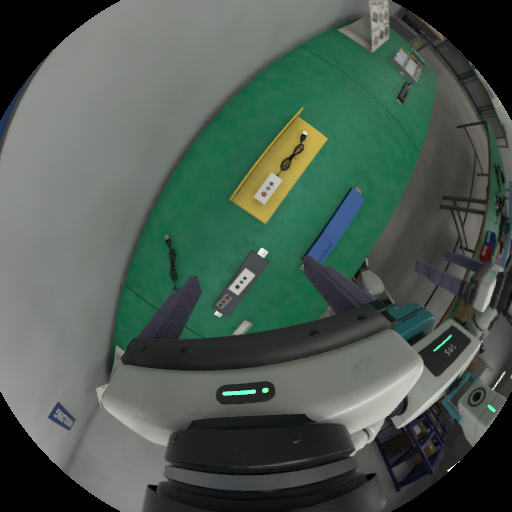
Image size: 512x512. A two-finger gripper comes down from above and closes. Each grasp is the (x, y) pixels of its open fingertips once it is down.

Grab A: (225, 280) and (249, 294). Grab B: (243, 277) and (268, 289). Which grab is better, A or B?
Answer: A

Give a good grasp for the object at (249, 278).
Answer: [[226, 279], [250, 293]]

